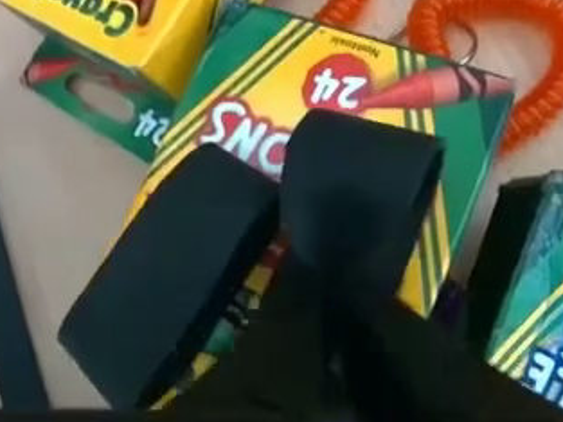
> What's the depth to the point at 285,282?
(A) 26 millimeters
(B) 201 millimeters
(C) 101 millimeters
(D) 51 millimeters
C
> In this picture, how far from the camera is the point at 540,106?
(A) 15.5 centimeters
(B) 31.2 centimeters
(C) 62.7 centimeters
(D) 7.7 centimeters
A
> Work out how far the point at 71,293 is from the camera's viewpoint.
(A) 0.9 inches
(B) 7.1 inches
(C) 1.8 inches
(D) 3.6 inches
B
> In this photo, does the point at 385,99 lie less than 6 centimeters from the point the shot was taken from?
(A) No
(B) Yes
A
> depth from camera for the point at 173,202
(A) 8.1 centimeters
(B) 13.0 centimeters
B
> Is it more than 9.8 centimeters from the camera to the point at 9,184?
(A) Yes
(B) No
A
